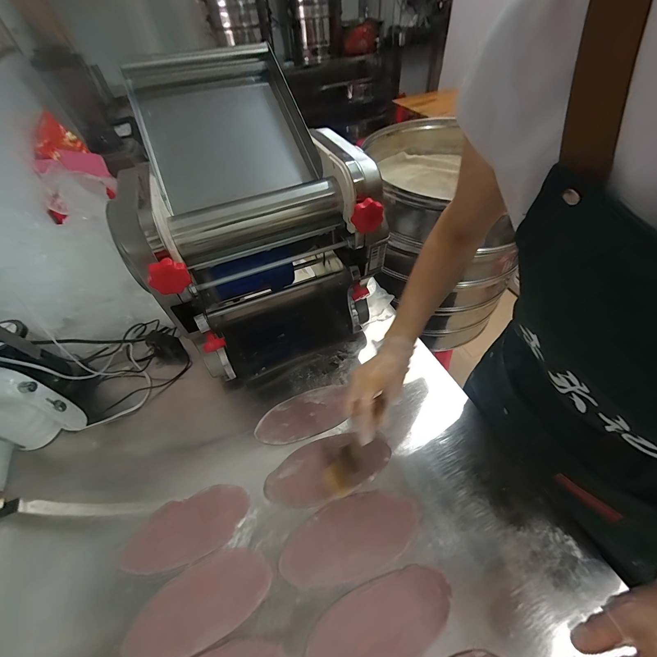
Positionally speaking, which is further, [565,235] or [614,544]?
[614,544]

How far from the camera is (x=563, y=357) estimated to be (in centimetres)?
26.5

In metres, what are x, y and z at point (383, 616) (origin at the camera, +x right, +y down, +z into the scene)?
(0.069, 0.361, 0.378)

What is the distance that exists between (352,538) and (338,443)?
133 mm

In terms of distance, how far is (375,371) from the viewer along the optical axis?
0.42 meters

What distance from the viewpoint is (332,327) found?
2.330 ft

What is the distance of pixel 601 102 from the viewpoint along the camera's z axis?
0.590ft

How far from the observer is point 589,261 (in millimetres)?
218

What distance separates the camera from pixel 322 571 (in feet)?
1.33

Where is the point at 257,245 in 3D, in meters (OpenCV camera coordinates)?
(-0.108, -0.126, 0.457)

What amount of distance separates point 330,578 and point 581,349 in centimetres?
40.7

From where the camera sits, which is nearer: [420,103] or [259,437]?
[259,437]

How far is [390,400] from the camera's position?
1.361 ft

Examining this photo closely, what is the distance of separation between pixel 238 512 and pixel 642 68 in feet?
1.96

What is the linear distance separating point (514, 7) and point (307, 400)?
1.753 ft

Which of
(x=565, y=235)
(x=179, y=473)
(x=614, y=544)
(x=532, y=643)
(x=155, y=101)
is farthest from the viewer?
(x=179, y=473)

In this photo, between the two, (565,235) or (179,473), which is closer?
(565,235)

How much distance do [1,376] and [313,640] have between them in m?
0.57

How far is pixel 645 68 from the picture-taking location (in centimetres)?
15.7

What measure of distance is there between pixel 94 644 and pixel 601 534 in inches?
31.71

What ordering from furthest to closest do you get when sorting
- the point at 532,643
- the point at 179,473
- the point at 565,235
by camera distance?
the point at 179,473, the point at 532,643, the point at 565,235

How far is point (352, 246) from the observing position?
1.592 ft

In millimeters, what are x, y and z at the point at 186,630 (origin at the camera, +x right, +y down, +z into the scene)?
(-176, 374, 373)
